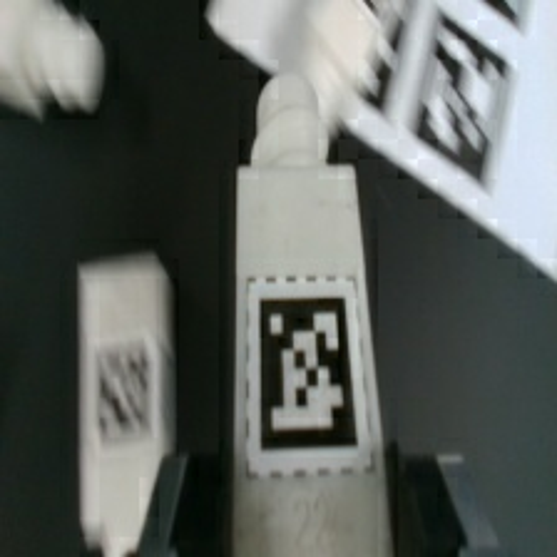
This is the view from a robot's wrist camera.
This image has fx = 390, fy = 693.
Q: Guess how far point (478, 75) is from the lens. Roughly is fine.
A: around 0.22 m
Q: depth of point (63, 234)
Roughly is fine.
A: around 0.19 m
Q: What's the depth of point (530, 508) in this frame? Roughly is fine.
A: around 0.20 m
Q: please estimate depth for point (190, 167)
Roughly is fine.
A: around 0.20 m
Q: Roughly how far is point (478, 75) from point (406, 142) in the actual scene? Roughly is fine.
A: around 0.05 m
